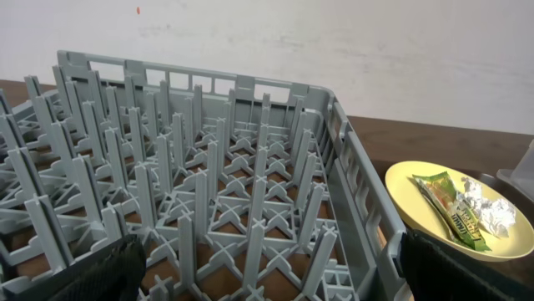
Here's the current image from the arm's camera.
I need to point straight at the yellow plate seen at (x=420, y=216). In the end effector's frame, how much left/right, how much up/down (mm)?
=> right by 201 mm, then down by 163 mm
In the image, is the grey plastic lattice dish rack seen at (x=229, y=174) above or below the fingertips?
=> above
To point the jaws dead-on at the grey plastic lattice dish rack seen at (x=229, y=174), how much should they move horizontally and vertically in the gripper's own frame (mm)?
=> left by 56 mm, then down by 125 mm
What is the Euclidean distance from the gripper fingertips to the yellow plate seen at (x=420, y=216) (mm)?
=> 335 mm
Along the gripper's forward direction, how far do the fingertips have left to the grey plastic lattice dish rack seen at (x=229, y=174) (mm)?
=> 257 mm
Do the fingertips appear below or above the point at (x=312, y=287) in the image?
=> above
